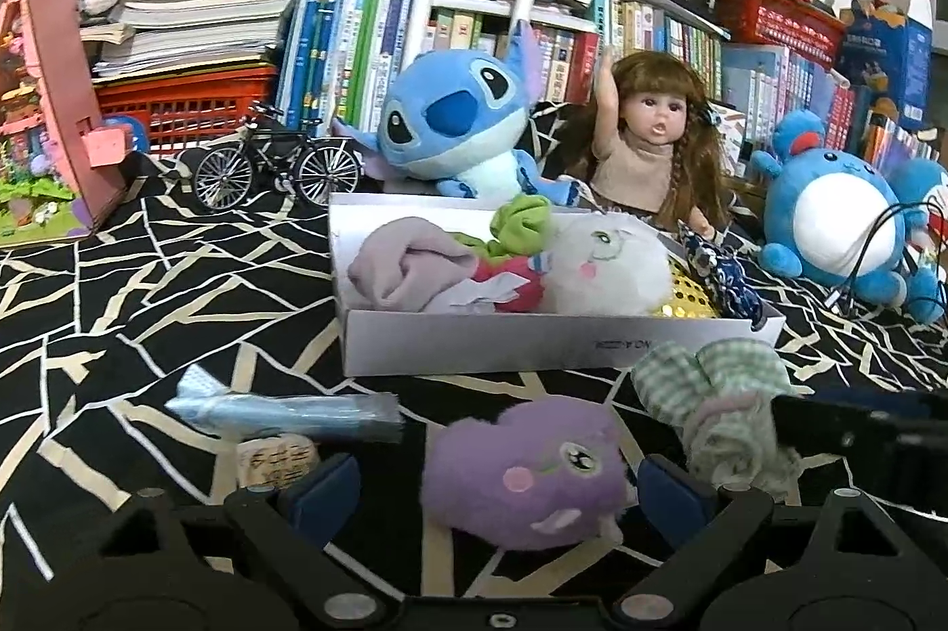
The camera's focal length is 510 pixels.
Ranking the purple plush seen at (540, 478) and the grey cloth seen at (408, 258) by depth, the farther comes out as the grey cloth.
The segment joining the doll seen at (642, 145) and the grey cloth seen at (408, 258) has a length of 373 mm.
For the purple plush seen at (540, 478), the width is 71 mm.
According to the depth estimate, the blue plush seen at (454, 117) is 421 mm from the camera.
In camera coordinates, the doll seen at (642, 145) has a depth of 511 mm.
